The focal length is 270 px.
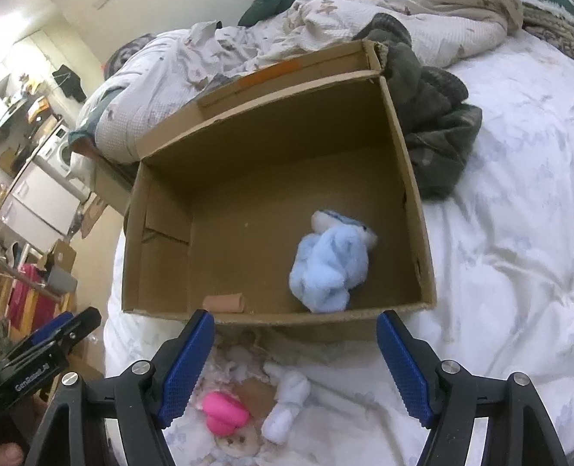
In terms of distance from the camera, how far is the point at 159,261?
0.29m

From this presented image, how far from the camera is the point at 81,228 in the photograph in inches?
76.45

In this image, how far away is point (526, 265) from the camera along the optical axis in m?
0.17

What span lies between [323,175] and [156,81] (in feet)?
1.81

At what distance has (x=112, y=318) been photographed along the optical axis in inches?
14.38

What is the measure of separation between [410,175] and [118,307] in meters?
0.46

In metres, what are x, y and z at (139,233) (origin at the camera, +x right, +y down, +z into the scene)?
(-0.169, -0.002, 0.272)

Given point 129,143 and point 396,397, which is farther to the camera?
point 129,143

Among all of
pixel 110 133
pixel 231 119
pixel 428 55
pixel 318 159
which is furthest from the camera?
pixel 110 133

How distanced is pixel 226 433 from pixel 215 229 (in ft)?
0.80

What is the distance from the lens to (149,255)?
0.28m

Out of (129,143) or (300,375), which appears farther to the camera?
(129,143)

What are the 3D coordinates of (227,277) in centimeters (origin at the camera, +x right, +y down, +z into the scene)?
(-7.1, 5.2, 30.7)

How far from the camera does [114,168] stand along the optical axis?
552mm

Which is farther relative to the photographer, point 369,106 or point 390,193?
point 390,193

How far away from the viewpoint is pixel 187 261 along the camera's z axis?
0.34 m

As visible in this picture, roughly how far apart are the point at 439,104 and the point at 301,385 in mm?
321

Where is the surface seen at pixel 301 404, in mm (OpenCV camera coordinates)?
(11, 142, 188)

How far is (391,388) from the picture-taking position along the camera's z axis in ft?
0.60

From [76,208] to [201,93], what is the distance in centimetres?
270.1

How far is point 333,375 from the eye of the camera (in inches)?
8.21

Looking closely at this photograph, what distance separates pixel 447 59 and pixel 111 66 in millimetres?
1279

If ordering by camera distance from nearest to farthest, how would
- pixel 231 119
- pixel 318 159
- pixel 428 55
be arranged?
1. pixel 231 119
2. pixel 318 159
3. pixel 428 55
